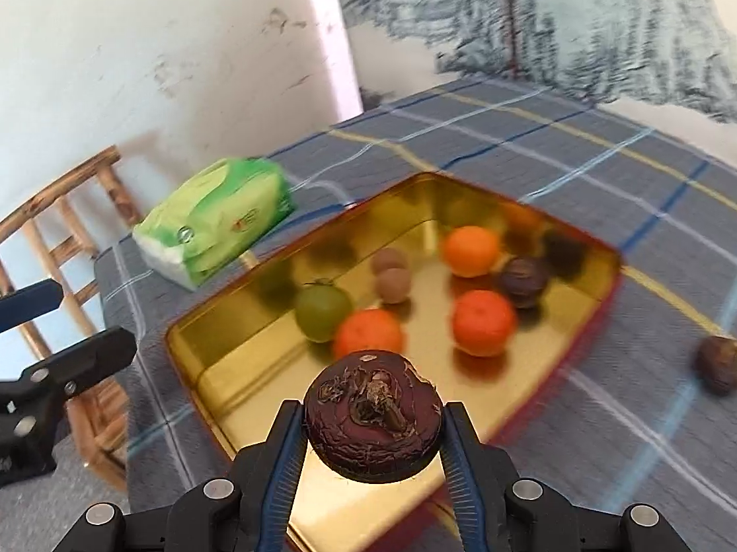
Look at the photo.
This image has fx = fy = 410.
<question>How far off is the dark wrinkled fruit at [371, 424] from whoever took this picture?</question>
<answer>Maybe 10.6 cm.</answer>
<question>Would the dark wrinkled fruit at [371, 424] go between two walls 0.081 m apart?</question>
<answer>Yes</answer>
